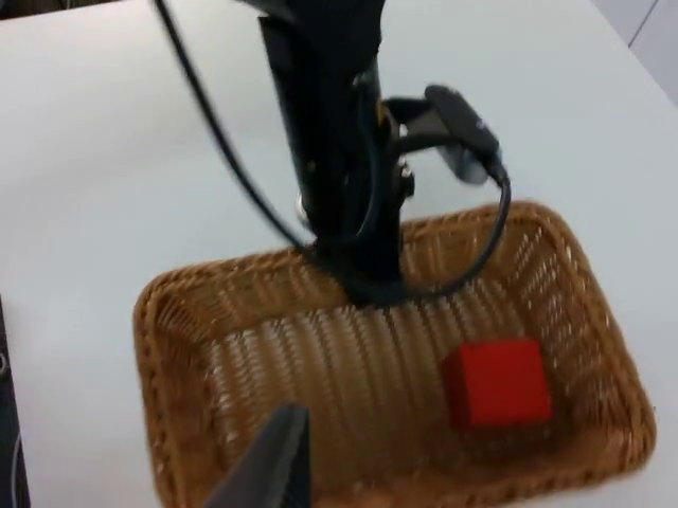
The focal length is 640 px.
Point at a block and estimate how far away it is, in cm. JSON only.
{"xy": [495, 385], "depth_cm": 45.1}
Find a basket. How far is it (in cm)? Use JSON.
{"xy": [241, 338], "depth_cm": 50.9}
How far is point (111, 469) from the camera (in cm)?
46.2
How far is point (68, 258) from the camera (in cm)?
54.0
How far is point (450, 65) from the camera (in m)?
0.69
